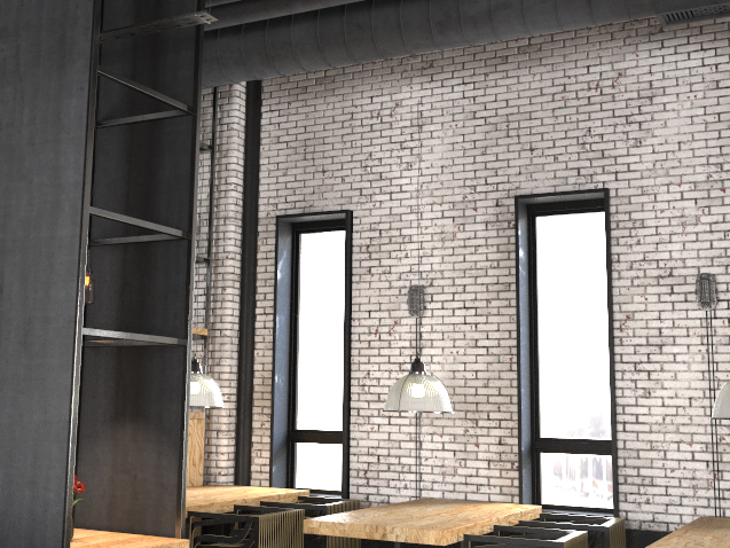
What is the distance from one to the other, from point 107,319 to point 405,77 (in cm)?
451

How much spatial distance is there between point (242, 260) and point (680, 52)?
4.45 meters

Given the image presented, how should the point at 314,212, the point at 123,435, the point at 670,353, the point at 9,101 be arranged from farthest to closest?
1. the point at 314,212
2. the point at 670,353
3. the point at 123,435
4. the point at 9,101

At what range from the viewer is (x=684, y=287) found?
830cm

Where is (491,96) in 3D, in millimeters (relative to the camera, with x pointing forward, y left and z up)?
(9207, -1136, 1602)

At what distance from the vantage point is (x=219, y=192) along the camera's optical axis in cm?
1003

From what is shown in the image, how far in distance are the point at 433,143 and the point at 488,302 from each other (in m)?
1.57

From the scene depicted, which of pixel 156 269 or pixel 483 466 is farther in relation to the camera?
pixel 483 466

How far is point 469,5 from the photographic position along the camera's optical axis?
7.57m

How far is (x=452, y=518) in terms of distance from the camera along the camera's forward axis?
7.14m

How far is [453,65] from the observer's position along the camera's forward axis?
9411 millimetres

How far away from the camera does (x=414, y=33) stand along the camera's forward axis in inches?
309

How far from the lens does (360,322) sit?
31.2 ft

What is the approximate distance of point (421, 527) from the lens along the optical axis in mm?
6547

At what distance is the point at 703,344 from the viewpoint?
819cm

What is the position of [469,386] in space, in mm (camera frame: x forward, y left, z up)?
(8979, -904, -981)

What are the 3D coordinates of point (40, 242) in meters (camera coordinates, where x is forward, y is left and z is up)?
(5.17, 1.68, 0.16)

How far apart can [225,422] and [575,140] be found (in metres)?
4.15

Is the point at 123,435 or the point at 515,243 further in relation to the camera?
the point at 515,243

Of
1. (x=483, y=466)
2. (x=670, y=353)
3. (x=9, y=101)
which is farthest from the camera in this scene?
(x=483, y=466)

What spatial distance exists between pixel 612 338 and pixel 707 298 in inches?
31.7

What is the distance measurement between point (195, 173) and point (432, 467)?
4136 mm

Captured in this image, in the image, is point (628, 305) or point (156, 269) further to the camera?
point (628, 305)
